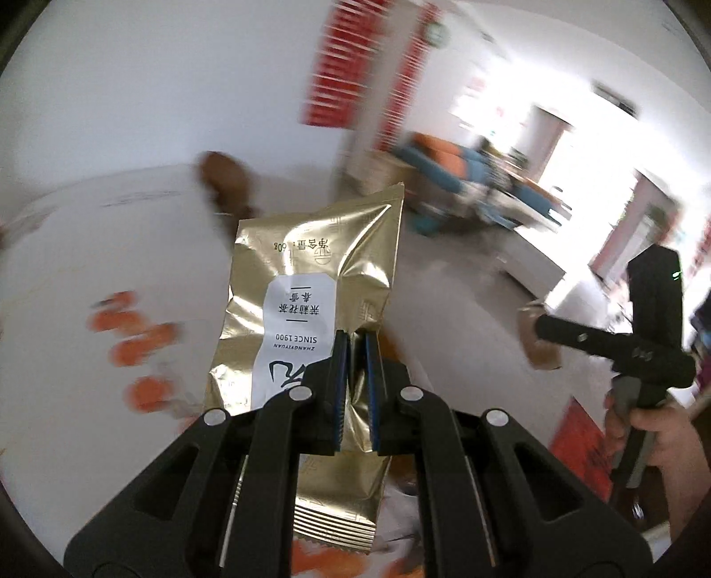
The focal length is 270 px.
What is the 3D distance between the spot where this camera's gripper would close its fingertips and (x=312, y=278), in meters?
0.042

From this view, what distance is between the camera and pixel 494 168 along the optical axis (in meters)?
3.341

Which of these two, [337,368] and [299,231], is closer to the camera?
[337,368]

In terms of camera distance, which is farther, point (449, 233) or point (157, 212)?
point (449, 233)

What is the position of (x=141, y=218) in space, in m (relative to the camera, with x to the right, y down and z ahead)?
(-0.544, -0.154, 0.526)

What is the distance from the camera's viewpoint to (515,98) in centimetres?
323.9

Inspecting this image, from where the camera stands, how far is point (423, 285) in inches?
77.62

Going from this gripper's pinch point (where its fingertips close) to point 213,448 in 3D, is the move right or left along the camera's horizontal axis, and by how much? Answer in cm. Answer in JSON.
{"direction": "left", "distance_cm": 3.8}

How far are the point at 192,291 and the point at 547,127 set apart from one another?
5.610m

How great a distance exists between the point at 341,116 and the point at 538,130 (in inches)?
184.99

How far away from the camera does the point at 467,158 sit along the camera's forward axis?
3.142 metres

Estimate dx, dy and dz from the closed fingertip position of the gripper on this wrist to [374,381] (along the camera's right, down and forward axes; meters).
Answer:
(0.006, -0.001, -0.045)

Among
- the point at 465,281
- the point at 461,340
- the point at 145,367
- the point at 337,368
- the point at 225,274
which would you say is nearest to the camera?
the point at 337,368

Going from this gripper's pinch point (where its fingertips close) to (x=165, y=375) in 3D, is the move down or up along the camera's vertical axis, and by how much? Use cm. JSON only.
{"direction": "down", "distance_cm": 9.9}

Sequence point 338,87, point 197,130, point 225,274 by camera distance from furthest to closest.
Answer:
1. point 338,87
2. point 197,130
3. point 225,274

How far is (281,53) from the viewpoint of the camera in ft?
2.513

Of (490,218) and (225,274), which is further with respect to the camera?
(490,218)

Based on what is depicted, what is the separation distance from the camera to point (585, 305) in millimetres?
2504

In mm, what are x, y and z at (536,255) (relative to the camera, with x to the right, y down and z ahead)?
(1709, -228, 2207)

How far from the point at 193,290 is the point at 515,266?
270.6 centimetres

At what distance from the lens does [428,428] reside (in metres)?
0.065

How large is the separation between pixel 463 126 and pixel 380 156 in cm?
159.7

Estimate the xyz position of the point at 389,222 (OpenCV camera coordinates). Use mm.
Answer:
(17, -29, 138)

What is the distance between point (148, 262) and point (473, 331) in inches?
71.23

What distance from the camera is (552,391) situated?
144.1 cm

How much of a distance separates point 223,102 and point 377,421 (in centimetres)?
112.0

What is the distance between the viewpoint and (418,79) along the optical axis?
7.929 ft
